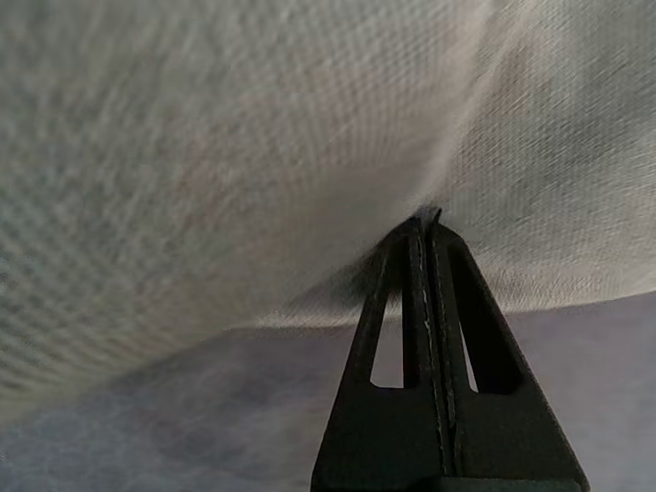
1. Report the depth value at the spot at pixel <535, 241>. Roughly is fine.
About 5 inches from the camera.
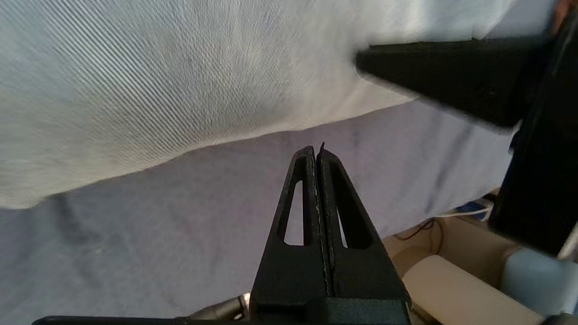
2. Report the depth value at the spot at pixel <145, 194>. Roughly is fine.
About 7 inches from the camera.
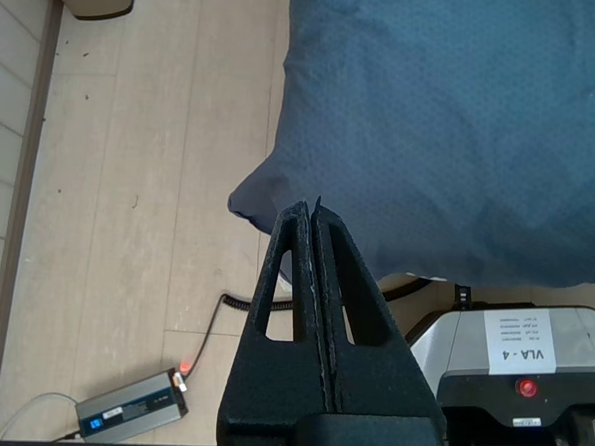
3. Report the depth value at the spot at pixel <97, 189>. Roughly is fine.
About 43 inches from the camera.
